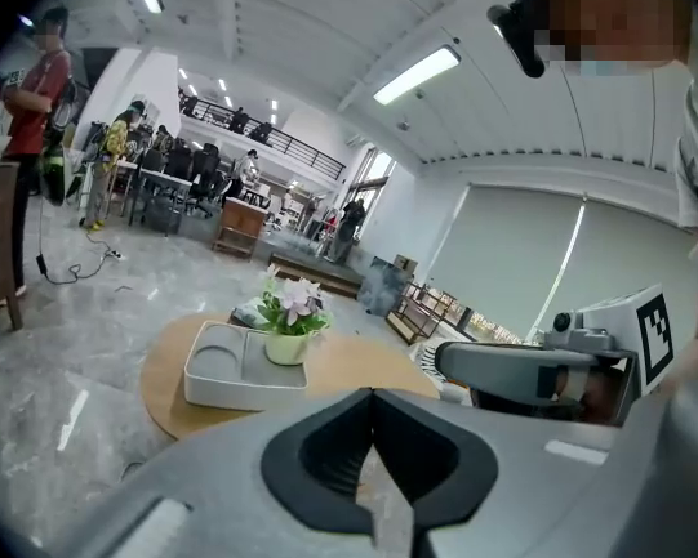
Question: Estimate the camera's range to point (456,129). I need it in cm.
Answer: approx. 207.3 cm

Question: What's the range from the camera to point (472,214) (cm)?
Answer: approx. 253.4 cm

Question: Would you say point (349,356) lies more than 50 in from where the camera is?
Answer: no

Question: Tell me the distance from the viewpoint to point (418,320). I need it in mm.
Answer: approx. 2595 mm

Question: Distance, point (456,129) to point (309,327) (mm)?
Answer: approx. 3113 mm

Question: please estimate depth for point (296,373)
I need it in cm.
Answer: approx. 42.5 cm

